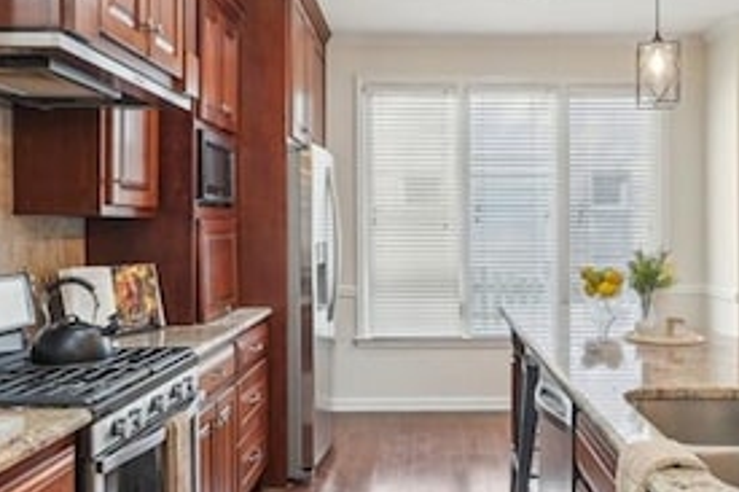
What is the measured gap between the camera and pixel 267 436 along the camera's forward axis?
427 cm

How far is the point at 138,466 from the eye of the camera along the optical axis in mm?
2259

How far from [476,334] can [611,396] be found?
3.95 m

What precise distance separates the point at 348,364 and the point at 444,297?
843 millimetres

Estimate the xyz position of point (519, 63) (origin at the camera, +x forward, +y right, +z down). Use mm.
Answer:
(5990, 1092, -1307)

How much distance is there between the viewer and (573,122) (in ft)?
19.6

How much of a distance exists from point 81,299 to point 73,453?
133cm

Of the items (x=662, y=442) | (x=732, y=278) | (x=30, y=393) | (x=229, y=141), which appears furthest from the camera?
(x=732, y=278)

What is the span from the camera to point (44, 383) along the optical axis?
224 cm

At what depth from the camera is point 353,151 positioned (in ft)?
19.8

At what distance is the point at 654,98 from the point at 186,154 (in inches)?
79.9

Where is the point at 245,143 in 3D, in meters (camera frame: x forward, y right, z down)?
(4.29, -0.60, -0.51)

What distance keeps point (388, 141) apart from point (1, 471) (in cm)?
464

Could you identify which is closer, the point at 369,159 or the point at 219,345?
the point at 219,345

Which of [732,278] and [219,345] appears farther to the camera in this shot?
[732,278]

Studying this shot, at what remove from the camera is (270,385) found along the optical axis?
4.28 m

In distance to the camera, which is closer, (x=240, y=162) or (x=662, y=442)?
(x=662, y=442)

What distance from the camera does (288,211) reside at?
4282 mm

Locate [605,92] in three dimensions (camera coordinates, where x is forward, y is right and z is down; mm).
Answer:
(5934, 1705, -1095)

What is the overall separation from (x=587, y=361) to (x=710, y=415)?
0.53 meters

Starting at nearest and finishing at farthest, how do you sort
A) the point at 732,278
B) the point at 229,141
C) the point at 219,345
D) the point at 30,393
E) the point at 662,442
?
the point at 662,442, the point at 30,393, the point at 219,345, the point at 229,141, the point at 732,278

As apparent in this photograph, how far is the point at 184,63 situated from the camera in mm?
2863

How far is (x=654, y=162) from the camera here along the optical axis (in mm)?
5953
